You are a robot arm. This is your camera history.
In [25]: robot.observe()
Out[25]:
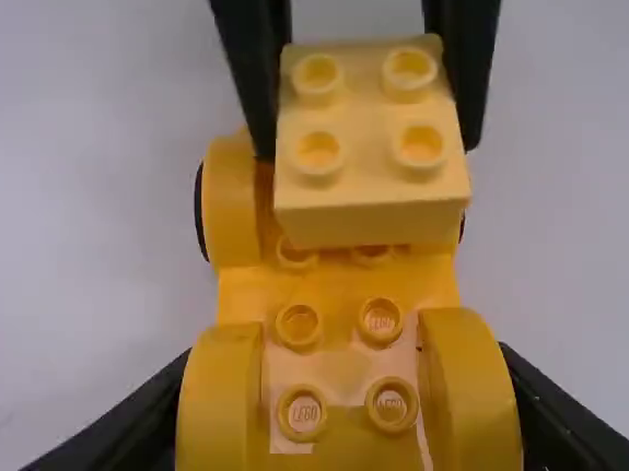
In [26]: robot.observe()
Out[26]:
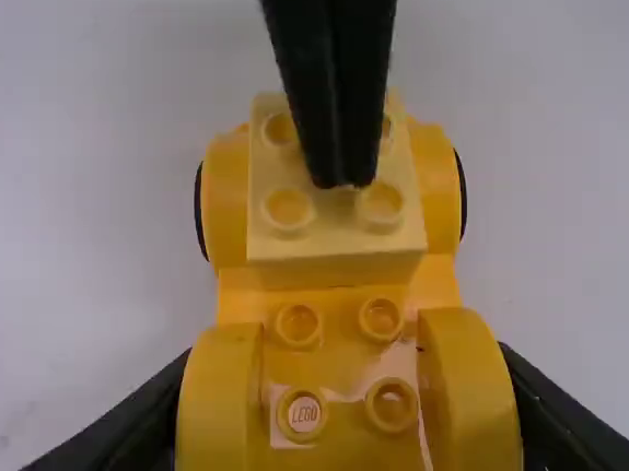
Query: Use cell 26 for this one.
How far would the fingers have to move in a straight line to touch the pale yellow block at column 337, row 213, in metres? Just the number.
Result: 0.039
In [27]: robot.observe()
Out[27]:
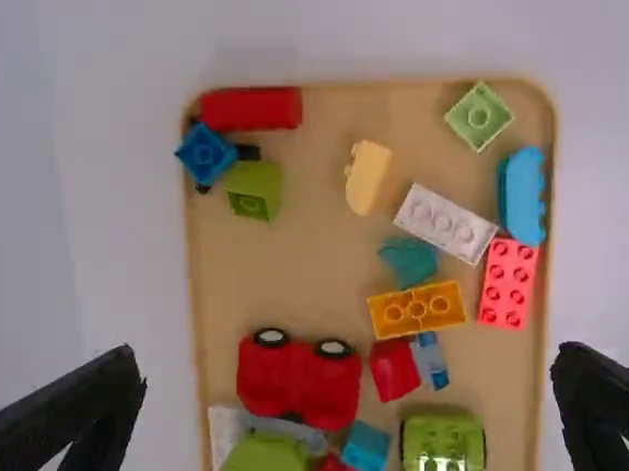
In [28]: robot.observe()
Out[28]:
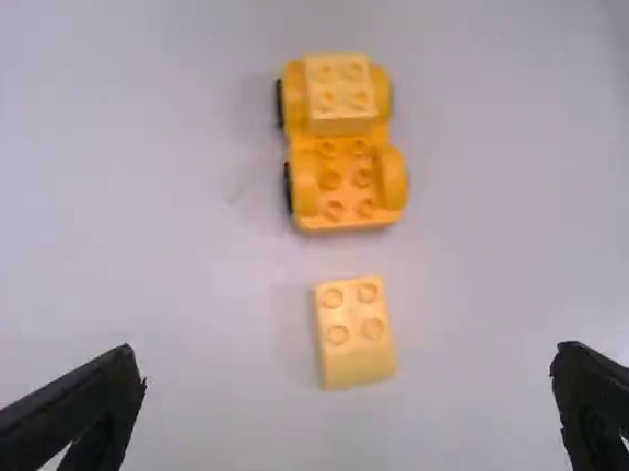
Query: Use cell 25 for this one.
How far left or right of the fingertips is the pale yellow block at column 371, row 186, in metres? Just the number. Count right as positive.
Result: 0.004
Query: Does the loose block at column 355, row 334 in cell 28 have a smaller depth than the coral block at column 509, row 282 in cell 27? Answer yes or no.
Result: Yes
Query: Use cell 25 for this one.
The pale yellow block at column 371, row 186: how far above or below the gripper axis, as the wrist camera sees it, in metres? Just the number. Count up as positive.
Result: 0.046
